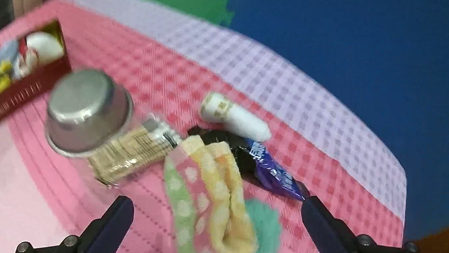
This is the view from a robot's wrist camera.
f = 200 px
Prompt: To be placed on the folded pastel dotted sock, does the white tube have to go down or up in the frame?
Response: Down.

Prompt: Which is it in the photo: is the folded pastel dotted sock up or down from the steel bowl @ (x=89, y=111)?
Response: Down.

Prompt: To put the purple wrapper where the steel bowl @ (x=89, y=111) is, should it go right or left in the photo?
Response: Left.

